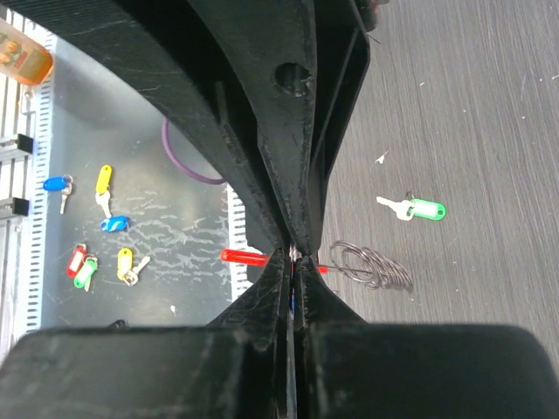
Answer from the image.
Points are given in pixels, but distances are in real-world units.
Can you measure point (442, 384) to point (372, 42)?
Around 23.3 inches.

I want the depth gap: how far behind point (442, 384) is point (41, 61)?
Around 25.9 inches.

Could you estimate how much farther point (203, 172) is from the camera than point (460, 290)?
Around 5.2 inches.

What's the depth of point (372, 42) in this frame?
Around 21.6 inches.

Point (297, 76) — depth?
Around 3.3 inches.

